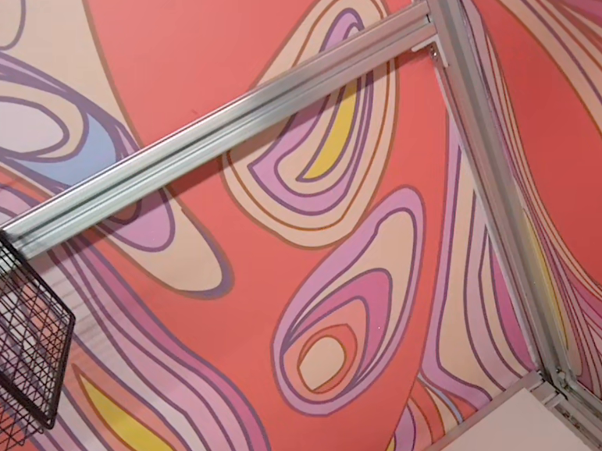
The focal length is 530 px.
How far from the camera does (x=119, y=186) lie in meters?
0.495

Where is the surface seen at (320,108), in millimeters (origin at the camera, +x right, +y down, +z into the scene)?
(25, -107, 543)

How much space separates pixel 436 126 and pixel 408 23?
0.107 m

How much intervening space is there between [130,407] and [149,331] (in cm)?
8.3

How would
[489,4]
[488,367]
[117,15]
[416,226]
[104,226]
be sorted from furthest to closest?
[488,367] → [416,226] → [104,226] → [117,15] → [489,4]

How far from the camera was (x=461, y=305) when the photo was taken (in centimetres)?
63.1

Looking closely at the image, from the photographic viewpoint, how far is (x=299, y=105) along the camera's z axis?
0.501 metres

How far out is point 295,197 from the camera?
56.4 cm

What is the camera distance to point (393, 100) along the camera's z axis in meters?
0.551

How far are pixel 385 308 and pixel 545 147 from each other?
0.839 feet

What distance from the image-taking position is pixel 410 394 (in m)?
0.647

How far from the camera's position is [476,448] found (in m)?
0.603

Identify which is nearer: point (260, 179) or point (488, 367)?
point (260, 179)

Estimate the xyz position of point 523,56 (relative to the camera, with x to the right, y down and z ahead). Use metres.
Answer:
(0.191, -0.136, 0.431)

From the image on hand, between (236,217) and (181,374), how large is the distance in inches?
6.71

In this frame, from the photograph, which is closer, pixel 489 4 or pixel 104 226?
pixel 489 4

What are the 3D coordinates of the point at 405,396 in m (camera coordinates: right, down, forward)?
(0.136, 0.207, 0.647)

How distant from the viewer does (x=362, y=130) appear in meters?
0.555

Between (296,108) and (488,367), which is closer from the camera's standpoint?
(296,108)

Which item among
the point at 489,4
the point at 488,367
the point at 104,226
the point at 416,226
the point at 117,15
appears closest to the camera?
the point at 489,4

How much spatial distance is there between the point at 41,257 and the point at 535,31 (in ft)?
1.530

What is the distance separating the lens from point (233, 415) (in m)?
0.610

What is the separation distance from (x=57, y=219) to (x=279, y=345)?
0.241 metres
